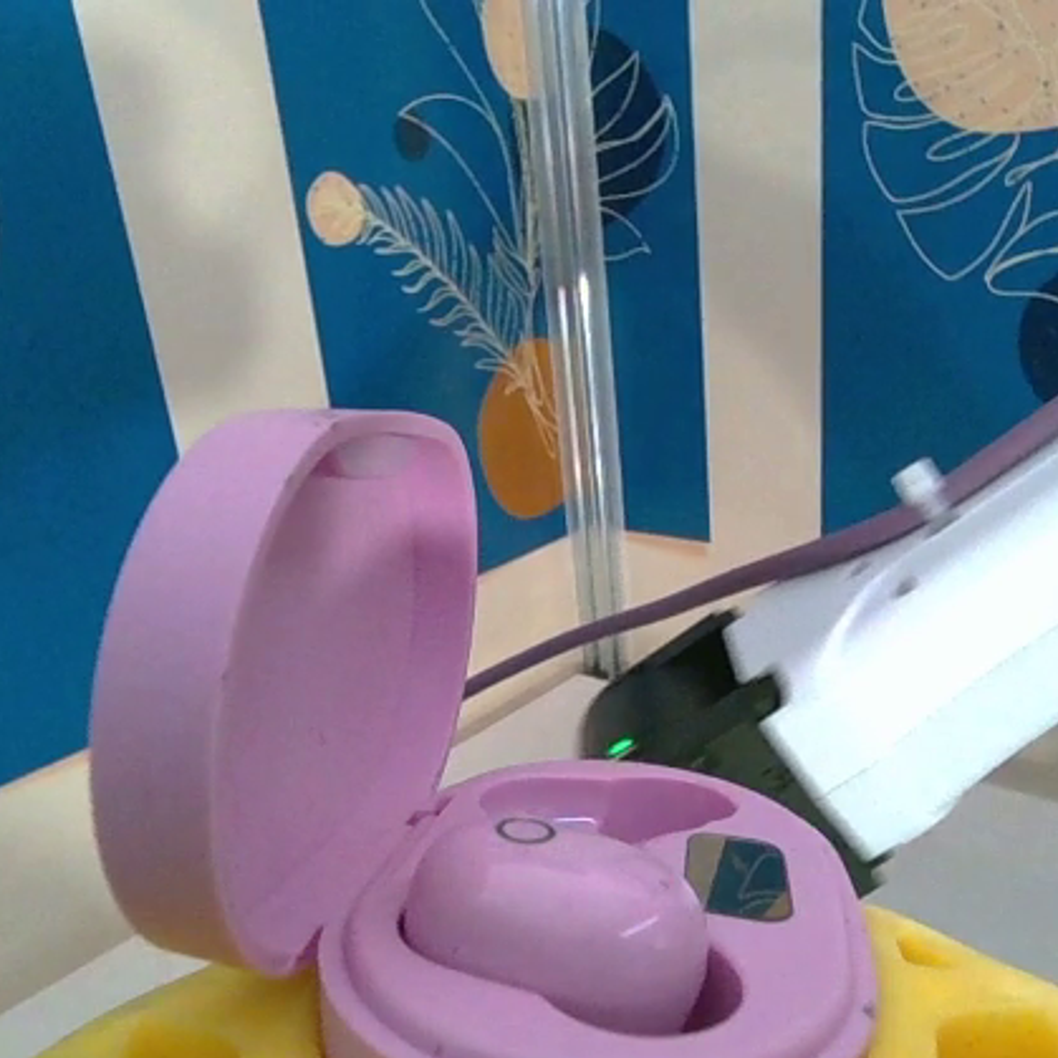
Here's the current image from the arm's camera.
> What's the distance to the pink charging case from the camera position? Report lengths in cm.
around 7.8 cm
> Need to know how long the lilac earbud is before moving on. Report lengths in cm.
around 2.0 cm
